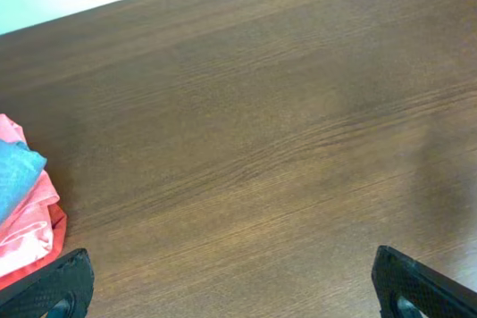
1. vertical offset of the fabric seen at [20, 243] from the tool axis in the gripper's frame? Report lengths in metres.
down: 0.160 m
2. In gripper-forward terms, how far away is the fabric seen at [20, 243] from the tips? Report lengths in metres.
0.184 m
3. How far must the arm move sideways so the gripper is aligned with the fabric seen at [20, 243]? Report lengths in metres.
left: 0.247 m
